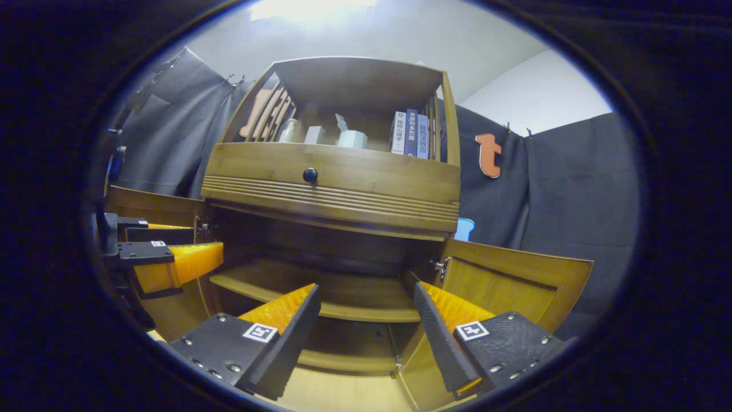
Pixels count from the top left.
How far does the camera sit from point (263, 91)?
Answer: Point (263, 91) sits 25 in from the camera.
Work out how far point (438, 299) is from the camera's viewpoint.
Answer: Judging by eye, point (438, 299) is 4 in from the camera.
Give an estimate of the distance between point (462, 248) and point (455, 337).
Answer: Point (455, 337) lies at a distance from point (462, 248) of about 8 in.
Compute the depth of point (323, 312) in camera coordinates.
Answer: Relative to the camera, point (323, 312) sits at a depth of 12 in.
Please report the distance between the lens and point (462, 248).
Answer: The distance from the camera to point (462, 248) is 10 in.
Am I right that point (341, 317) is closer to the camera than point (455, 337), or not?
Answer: No.
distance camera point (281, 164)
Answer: The camera is separated from point (281, 164) by 11 in.
